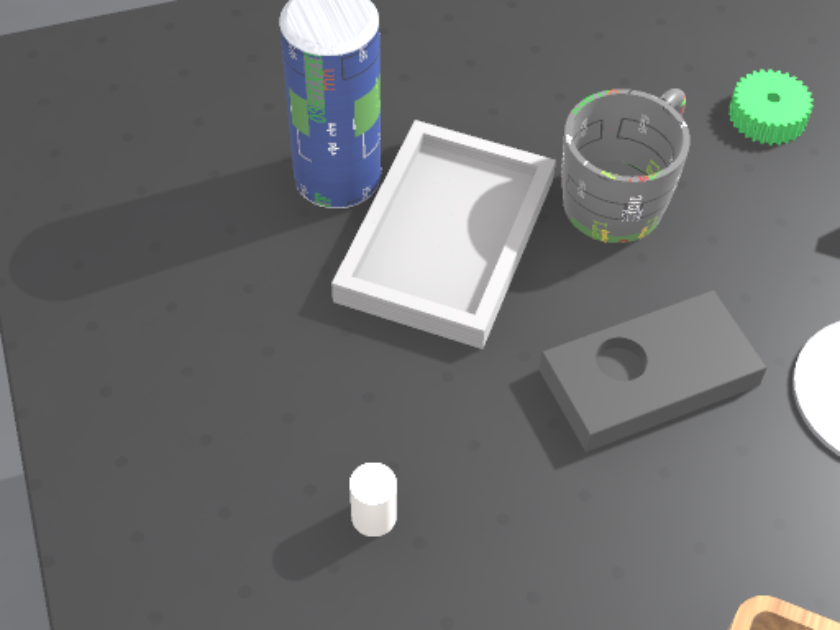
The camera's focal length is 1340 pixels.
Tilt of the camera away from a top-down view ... 35°
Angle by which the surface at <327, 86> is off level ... 90°
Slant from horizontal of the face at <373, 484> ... 0°
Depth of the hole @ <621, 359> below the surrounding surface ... 1 cm
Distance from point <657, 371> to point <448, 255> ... 14 cm
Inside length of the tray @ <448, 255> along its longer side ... 12 cm
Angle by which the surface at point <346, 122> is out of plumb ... 0°
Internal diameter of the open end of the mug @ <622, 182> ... 6 cm
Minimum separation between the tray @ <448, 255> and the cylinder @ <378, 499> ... 11 cm
